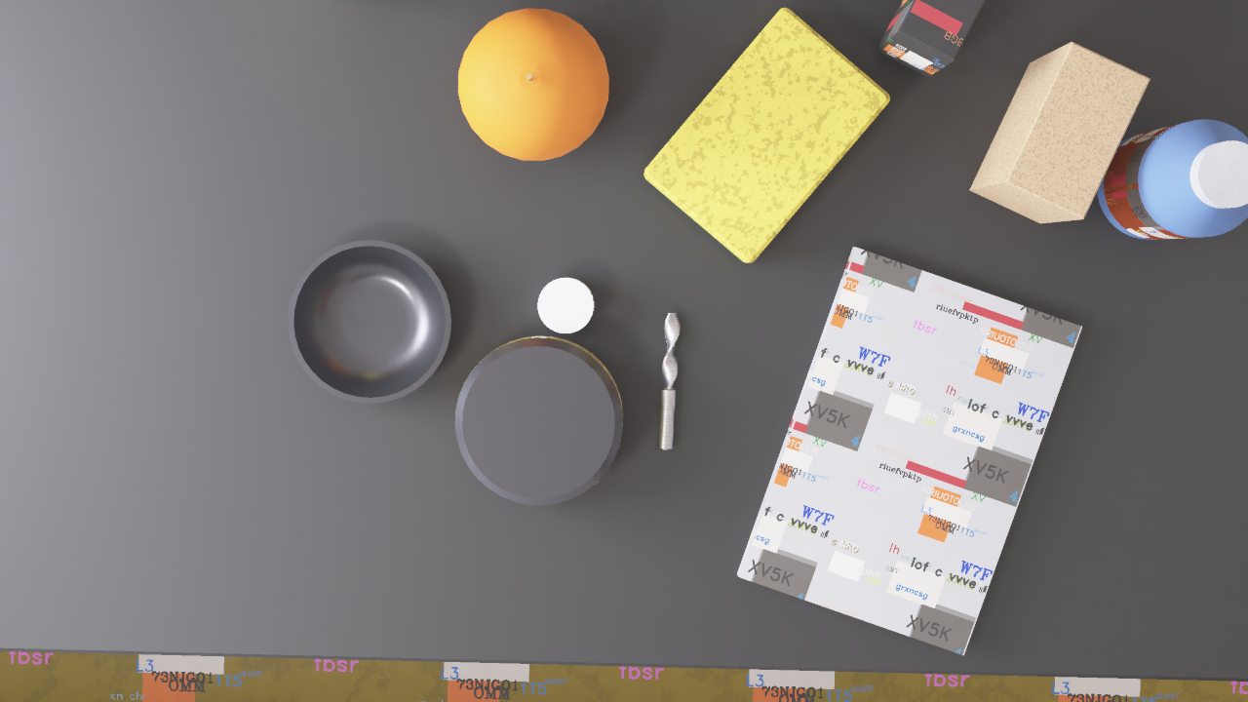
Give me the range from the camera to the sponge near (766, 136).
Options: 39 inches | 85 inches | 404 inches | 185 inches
39 inches
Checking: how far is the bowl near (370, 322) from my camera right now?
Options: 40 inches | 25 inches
40 inches
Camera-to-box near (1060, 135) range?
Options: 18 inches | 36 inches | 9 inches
36 inches
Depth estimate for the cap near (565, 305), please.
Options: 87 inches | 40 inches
40 inches
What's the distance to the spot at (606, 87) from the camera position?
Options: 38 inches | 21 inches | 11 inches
38 inches
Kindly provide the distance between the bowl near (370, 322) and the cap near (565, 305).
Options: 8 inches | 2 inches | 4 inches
4 inches
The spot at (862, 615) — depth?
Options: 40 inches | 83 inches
40 inches
